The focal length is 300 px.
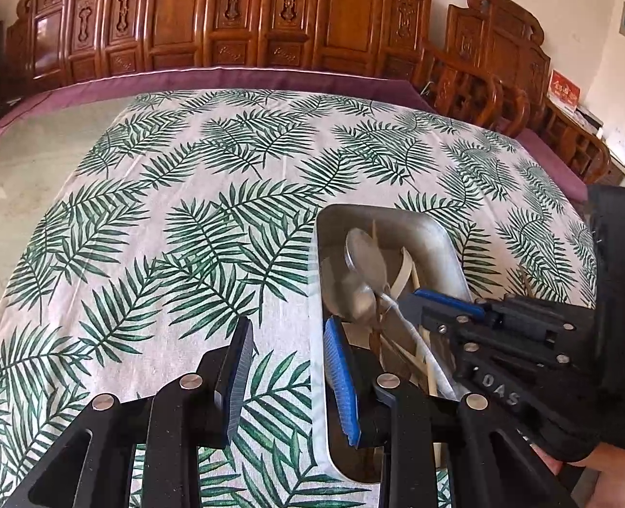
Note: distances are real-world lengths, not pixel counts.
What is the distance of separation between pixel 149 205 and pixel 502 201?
0.51 m

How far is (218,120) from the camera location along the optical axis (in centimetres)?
43.0

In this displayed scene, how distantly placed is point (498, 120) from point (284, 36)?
2.778 ft

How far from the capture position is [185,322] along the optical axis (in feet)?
0.71

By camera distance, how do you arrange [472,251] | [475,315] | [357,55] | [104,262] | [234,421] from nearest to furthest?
[234,421] → [475,315] → [104,262] → [472,251] → [357,55]

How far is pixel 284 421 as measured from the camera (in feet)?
0.60

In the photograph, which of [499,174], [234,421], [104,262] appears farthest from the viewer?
[499,174]

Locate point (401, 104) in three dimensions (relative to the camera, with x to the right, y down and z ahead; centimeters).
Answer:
(31.3, -50.9, 90.1)

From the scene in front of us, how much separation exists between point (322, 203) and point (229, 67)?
0.97 m

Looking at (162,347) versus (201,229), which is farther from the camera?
(201,229)

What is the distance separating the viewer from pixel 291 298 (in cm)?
24.8

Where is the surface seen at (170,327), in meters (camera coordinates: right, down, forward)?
(-0.112, 0.059, 0.212)

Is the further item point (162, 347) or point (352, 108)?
point (352, 108)

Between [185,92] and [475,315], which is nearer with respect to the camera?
[475,315]

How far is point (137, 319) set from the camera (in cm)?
21.0

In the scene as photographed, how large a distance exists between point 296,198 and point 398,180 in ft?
0.50

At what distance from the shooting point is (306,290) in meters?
0.26

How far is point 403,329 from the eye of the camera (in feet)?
0.75

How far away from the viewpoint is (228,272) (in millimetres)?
254

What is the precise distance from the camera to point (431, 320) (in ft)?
0.53

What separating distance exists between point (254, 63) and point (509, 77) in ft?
4.08

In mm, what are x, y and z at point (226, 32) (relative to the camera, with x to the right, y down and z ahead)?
(-324, -882, 903)

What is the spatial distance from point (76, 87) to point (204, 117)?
3.370 ft
